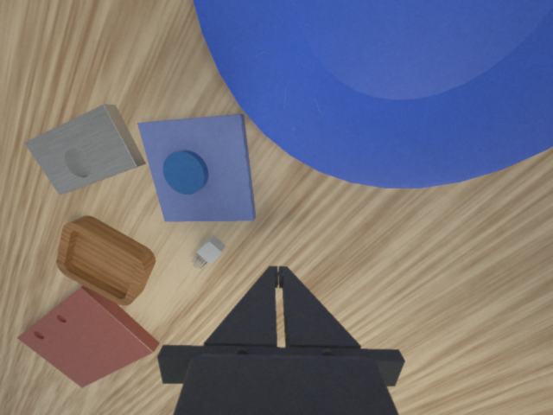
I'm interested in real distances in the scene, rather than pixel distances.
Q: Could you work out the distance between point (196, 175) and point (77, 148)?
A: 10.4 cm
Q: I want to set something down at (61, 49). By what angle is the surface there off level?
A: 0 deg
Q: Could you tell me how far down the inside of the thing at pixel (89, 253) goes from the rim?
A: 0.8 cm
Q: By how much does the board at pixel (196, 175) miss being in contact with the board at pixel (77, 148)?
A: 0.9 cm
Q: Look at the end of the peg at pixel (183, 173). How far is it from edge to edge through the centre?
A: 3.3 cm
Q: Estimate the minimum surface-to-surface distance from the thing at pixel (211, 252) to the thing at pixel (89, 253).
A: 4.5 cm
